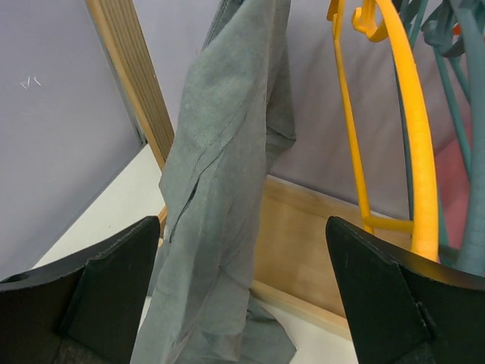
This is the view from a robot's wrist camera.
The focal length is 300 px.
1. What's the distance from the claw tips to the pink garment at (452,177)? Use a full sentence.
From the fingertips, the distance to the pink garment at (452,177) comes to 44.0 centimetres.
